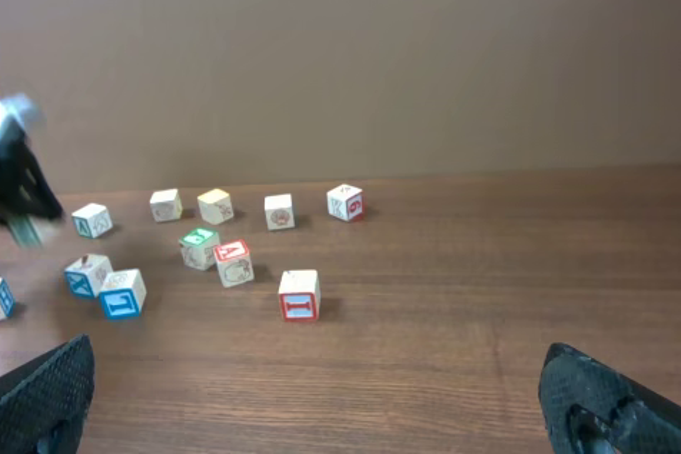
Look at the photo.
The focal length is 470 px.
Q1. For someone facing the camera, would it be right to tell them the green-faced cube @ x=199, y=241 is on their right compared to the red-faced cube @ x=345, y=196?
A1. yes

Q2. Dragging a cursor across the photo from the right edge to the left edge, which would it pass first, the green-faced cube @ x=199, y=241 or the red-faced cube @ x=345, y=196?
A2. the red-faced cube

